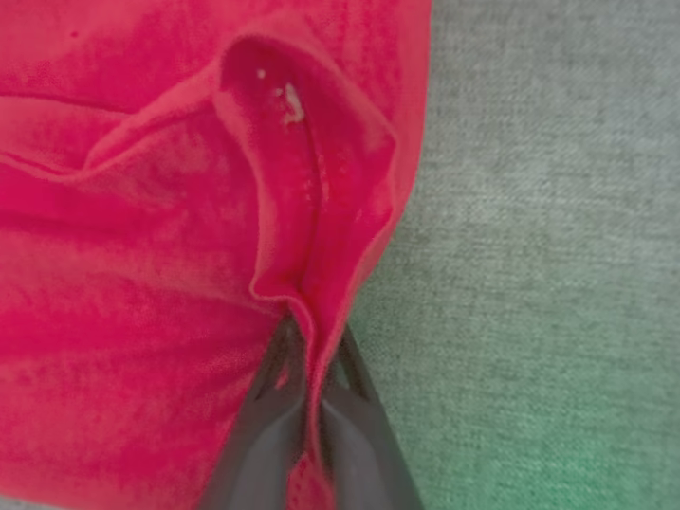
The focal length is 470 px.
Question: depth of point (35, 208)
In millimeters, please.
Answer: 91 millimeters.

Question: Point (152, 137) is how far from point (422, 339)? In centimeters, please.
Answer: 6.3 centimeters.

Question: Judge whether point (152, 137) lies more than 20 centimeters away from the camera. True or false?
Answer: False.

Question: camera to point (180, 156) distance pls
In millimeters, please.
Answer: 86 millimeters.

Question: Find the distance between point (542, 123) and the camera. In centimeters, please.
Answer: 8.8 centimeters.

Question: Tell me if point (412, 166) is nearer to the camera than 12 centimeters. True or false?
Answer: True.

